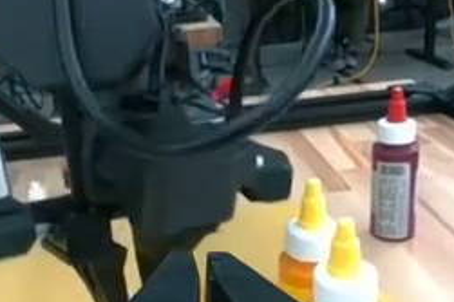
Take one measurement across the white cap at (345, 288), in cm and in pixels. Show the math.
Physical size ≈ 2.6 cm
Edge pixels: (315, 288), (378, 288)
Apparent size = 378 - 315 = 63 px
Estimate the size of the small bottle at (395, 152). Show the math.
Physical size ≈ 11.7 cm
Edge pixels: (395, 89), (395, 239)
Apparent size = 239 - 89 = 150 px
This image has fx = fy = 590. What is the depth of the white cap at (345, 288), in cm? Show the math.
Depth = focal length × physical size / apparent size = 590 × 2.6 / 63 = 24.3 cm
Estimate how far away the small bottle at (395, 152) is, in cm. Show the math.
Depth = focal length × physical size / apparent size = 590 × 11.7 / 150 = 46.0 cm
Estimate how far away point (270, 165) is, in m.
0.32
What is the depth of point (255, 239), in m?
0.42
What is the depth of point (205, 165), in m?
0.25
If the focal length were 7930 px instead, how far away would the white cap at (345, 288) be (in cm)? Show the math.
Depth = focal length × physical size / apparent size = 7930 × 2.6 / 63 = 327.3 cm
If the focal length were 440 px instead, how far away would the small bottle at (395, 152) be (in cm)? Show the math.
Depth = focal length × physical size / apparent size = 440 × 11.7 / 150 = 34.3 cm
